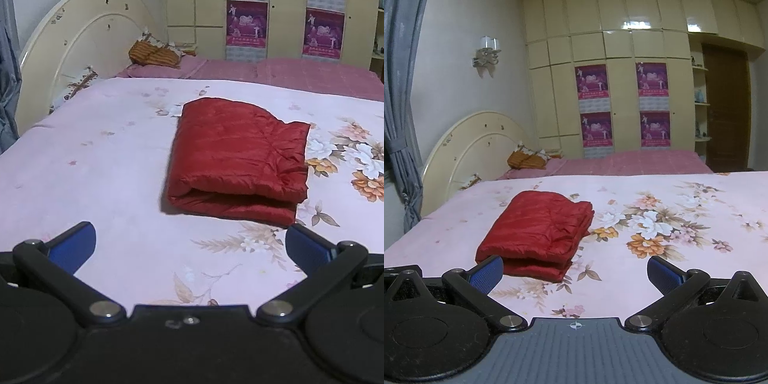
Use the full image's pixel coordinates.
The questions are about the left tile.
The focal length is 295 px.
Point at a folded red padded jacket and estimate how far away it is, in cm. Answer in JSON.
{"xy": [236, 160], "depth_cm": 46.5}
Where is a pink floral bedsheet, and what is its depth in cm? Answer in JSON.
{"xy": [73, 172], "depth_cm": 54.3}
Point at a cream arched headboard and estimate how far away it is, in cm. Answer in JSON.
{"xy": [85, 39], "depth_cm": 139.0}
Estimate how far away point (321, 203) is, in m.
0.473
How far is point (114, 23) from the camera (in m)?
1.643
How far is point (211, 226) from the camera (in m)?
0.436
